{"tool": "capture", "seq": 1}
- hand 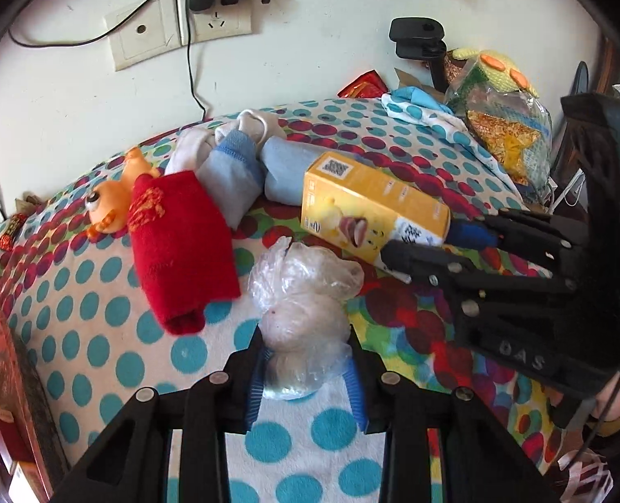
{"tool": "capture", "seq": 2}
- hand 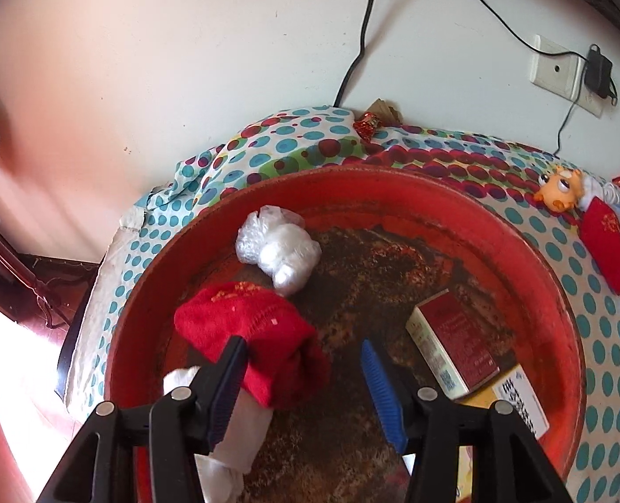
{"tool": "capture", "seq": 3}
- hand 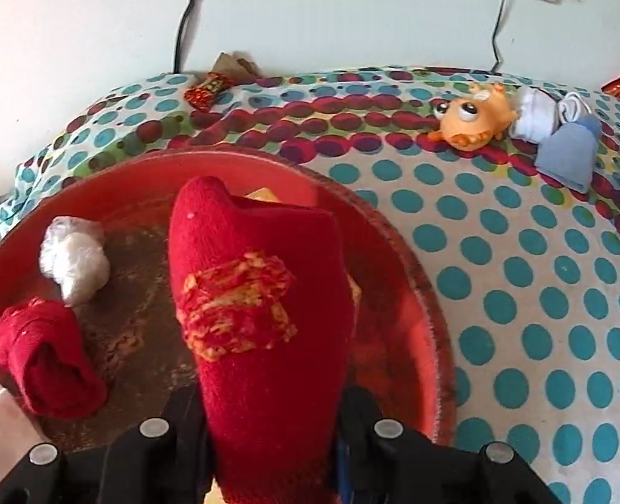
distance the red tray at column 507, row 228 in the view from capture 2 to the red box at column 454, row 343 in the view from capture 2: 0.108m
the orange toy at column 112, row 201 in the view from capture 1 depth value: 0.145m
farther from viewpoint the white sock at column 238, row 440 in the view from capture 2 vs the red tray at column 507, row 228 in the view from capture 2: The red tray
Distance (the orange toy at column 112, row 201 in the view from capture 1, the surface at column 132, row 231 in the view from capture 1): 0.065m
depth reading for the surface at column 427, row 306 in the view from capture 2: 0.147m
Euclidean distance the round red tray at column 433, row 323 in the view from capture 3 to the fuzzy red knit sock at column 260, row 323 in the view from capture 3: 0.113m
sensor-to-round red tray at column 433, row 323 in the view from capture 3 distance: 0.167m
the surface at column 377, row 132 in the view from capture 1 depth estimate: 0.275m
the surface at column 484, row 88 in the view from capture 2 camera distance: 0.272m
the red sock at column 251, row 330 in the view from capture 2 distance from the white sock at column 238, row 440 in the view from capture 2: 0.060m
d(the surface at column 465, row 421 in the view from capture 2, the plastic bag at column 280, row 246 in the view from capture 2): 0.146m
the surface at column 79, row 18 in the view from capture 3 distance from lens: 0.303m
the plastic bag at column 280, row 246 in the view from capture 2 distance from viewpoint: 0.178m
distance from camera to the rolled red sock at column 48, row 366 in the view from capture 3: 0.145m
